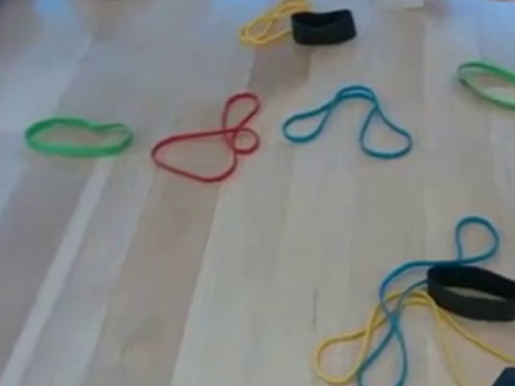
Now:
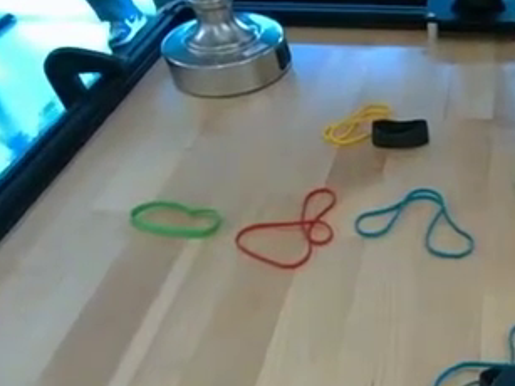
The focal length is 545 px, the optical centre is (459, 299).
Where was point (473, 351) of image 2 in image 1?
[419, 251]
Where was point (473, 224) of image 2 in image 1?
[410, 120]
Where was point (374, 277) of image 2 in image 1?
[308, 184]
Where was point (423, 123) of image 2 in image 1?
[348, 14]
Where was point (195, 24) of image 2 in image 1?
out of view
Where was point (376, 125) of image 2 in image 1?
[296, 19]
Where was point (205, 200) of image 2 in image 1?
[111, 115]
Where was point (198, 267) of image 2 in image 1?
[113, 188]
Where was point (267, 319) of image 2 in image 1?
[196, 237]
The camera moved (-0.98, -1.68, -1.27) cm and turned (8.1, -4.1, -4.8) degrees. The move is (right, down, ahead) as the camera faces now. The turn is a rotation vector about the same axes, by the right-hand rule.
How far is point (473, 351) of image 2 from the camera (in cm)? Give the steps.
Same point in image 1: (419, 251)
Lens distortion: small
With the camera's turn undone = (419, 251) rotated by (-8.1, 4.1, 4.8) degrees = (459, 327)
Parallax in y = 327 - 351 = -24 px
Pixels from centre = 327 - 299 = 28 px
Depth = (focal length * move down - pixels from centre * move ahead) / parallax = (545 * (-1.68) - 28 * (-1.27)) / (-24) = (-915.6 - (-35.56)) / (-24) = -880.04 / (-24) = 36.7 cm
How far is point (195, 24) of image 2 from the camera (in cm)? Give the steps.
Same point in image 1: out of view, so can't triangulate
Estimated depth ≈ 56.9 cm
